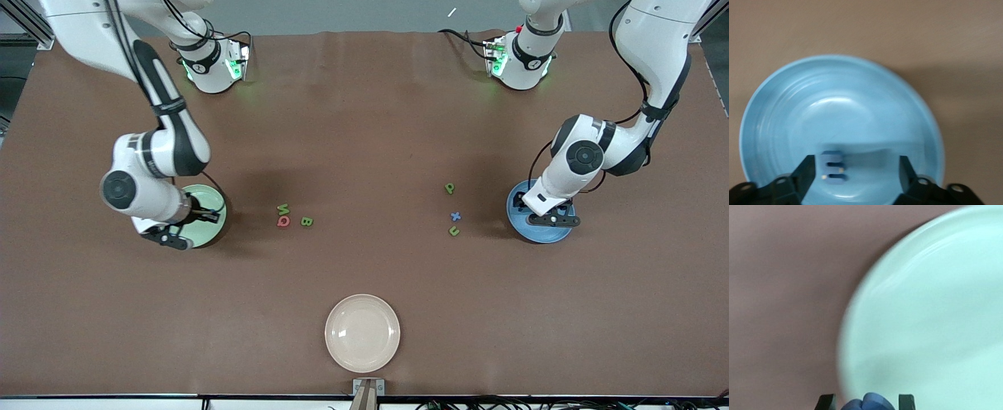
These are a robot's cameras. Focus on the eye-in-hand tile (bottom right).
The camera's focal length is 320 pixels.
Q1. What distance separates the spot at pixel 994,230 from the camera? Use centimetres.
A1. About 19.3 centimetres

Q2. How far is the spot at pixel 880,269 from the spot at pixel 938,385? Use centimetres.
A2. About 10.2 centimetres

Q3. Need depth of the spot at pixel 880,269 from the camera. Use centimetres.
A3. About 19.2 centimetres

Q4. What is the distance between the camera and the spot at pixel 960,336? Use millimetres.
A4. About 222 millimetres

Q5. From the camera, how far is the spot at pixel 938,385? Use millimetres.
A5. About 235 millimetres

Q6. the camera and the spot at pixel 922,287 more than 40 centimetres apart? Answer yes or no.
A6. No

